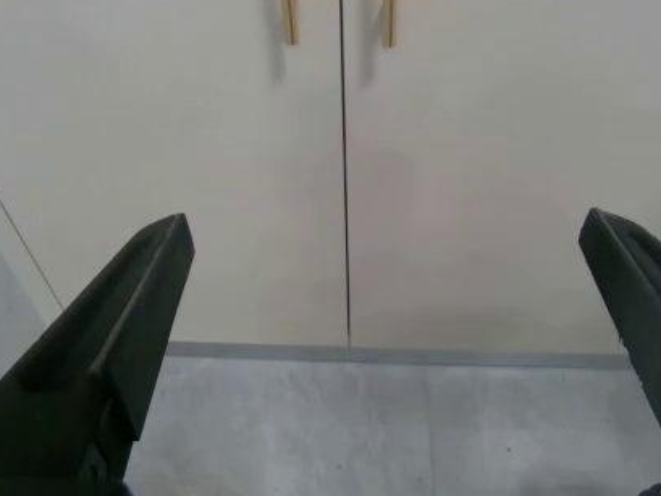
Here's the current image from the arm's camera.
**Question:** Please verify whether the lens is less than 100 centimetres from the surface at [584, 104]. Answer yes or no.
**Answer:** yes

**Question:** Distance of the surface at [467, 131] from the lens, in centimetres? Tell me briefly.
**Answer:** The camera sees the surface at [467, 131] at a depth of 50.6 centimetres.

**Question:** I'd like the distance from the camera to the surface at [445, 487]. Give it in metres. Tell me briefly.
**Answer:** In camera coordinates, the surface at [445, 487] has a depth of 0.698 metres.

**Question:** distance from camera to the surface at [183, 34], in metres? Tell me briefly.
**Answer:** The surface at [183, 34] sits 0.463 metres from the camera.

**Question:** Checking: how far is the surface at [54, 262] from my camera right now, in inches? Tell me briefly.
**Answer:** Along the camera's viewing axis, the surface at [54, 262] is 26.6 inches out.

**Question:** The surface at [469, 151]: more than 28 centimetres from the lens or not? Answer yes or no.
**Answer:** yes

